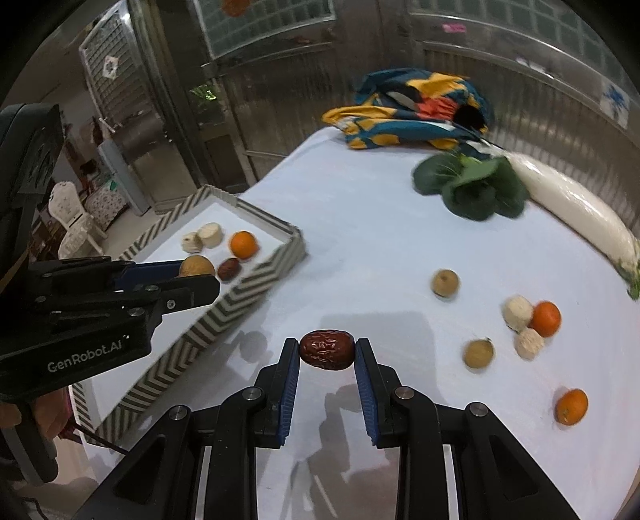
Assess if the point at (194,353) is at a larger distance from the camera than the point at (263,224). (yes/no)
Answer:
No
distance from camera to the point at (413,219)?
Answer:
About 26.9 centimeters
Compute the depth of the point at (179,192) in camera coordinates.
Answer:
About 178.7 centimeters
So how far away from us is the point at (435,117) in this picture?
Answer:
About 33.6 centimeters
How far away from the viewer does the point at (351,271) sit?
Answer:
About 23.9 centimeters
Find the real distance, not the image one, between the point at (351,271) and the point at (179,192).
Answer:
About 215.6 centimeters
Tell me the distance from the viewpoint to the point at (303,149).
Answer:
About 45.8 centimeters
